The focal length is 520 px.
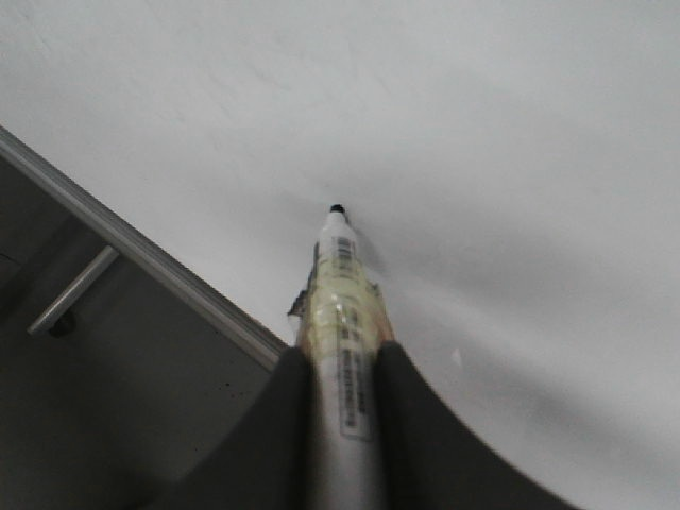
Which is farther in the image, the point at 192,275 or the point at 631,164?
the point at 192,275

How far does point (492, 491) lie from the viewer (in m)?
0.064

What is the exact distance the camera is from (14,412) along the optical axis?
109.0 cm

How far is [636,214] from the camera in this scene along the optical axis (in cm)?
12.9

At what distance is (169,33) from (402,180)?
10.3cm

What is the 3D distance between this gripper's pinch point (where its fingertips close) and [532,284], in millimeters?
68

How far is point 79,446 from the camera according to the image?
1.050 meters

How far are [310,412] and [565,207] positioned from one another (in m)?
0.087

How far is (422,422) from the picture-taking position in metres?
0.082

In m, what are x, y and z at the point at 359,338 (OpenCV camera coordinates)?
(0.003, 0.021, 0.117)

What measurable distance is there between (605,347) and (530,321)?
0.82 inches

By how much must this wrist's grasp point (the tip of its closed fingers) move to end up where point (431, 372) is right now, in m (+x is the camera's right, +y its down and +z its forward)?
(0.032, 0.016, 0.075)

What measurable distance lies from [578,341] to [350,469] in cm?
9.5

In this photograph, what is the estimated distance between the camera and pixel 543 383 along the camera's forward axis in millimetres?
166

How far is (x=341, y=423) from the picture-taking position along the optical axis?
9.4 cm

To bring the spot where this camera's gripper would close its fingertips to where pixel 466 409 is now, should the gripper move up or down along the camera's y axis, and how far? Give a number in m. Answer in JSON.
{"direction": "down", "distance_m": 0.029}

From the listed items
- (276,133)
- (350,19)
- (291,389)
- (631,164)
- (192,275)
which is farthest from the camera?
(192,275)

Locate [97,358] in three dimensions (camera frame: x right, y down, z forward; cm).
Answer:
(-52.7, 24.5, 111.8)

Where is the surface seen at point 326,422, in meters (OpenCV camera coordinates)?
(-0.003, 0.032, 0.094)

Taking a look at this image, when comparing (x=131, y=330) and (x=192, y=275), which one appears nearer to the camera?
(x=192, y=275)

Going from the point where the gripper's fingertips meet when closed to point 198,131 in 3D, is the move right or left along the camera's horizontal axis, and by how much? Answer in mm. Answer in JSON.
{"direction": "left", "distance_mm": 58}

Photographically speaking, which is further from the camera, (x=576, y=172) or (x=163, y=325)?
(x=163, y=325)

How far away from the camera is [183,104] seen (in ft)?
0.663

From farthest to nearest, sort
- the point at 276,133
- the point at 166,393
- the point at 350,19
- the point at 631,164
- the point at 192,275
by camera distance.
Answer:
the point at 166,393 > the point at 192,275 > the point at 276,133 > the point at 350,19 > the point at 631,164

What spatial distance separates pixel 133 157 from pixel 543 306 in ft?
0.598

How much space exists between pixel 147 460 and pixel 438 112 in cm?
107.5

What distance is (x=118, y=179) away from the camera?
249mm
